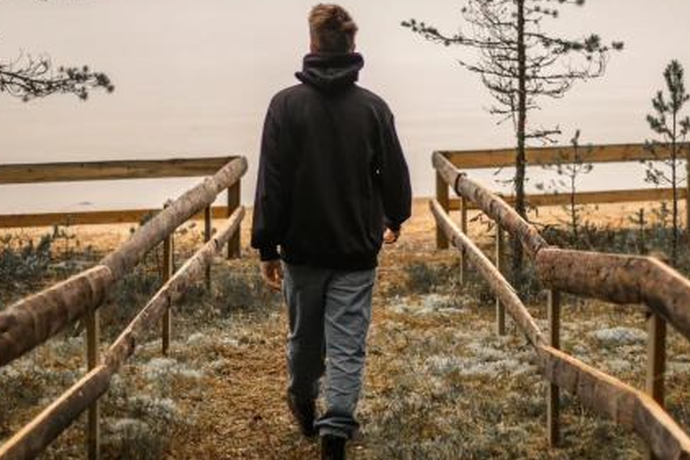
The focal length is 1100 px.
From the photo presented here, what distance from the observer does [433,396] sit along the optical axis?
680 cm

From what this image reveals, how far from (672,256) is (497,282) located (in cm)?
419

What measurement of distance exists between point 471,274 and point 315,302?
572 centimetres

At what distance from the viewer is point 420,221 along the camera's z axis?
61.2 ft

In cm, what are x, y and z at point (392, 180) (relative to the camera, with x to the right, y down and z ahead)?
(25, -26, 574)

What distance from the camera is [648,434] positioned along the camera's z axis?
156 inches

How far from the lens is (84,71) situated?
43.8 feet

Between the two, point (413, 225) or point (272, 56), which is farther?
point (272, 56)

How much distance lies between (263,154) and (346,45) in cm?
72

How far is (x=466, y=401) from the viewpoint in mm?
6575

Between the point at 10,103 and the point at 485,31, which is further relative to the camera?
the point at 10,103

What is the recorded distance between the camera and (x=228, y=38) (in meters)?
78.7

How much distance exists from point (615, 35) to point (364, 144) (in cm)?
7358

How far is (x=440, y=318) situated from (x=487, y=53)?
13.6 feet

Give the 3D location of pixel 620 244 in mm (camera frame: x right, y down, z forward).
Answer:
(3122, 167, 12400)

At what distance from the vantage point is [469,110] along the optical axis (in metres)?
43.0

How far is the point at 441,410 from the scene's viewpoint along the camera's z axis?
255 inches

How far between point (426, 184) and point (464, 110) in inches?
616

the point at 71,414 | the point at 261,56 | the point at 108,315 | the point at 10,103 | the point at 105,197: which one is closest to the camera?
the point at 71,414

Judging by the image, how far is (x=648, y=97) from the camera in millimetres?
47004

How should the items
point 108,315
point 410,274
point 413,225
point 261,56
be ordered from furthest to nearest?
1. point 261,56
2. point 413,225
3. point 410,274
4. point 108,315

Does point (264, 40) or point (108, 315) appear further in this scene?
point (264, 40)

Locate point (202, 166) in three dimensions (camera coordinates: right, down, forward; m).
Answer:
(-1.75, -0.79, 13.56)
